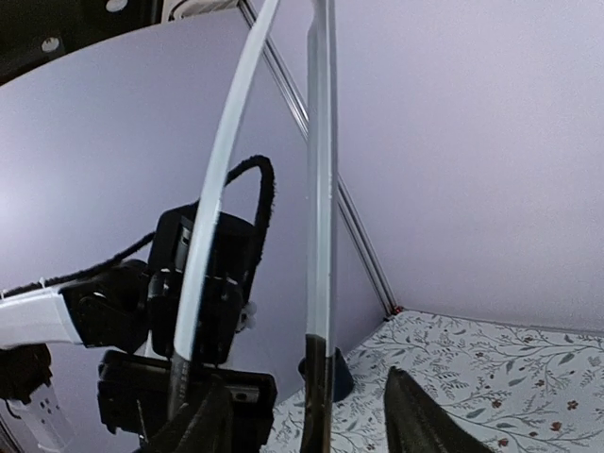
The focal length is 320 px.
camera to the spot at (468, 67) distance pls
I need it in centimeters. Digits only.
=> 40.1
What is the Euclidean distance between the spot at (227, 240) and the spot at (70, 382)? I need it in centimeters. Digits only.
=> 64.1
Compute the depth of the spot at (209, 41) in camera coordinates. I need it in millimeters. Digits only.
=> 698
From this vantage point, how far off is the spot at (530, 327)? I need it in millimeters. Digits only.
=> 464
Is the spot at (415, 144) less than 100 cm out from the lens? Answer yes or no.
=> yes
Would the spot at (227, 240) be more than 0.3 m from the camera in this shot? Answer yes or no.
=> no
